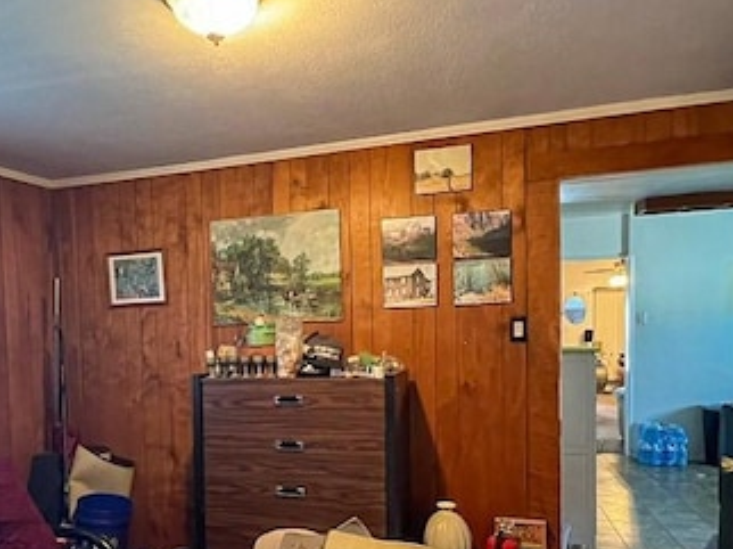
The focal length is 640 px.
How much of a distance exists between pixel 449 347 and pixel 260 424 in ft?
3.27

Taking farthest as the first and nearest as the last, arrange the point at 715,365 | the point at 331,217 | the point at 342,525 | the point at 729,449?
the point at 715,365 → the point at 729,449 → the point at 331,217 → the point at 342,525

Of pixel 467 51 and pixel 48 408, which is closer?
pixel 467 51

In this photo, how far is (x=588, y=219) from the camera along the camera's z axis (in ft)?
22.7

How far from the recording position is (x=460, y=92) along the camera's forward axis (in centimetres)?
277

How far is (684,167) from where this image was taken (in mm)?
3045

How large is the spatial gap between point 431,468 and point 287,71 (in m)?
1.94

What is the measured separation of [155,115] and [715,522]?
4.41 metres

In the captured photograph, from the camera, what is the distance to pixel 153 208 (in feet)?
11.9

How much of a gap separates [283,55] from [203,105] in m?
0.58

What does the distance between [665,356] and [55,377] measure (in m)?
5.78

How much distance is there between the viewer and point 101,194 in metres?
3.71

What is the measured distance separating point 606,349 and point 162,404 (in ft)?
26.1

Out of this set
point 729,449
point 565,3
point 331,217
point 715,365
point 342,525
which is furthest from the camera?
point 715,365

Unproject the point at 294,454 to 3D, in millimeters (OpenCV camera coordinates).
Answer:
(-336, 826, 2833)

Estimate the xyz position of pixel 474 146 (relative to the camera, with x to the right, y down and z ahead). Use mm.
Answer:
(479, -573, 3241)

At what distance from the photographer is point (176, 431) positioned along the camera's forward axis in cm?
351

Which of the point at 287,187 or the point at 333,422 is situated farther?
the point at 287,187

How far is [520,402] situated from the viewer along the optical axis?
3103 mm

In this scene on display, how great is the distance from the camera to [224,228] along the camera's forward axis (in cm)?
351

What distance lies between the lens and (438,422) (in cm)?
319

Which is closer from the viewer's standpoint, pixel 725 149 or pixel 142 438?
pixel 725 149

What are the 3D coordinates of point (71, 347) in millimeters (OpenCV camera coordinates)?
(-1802, 445, 3689)
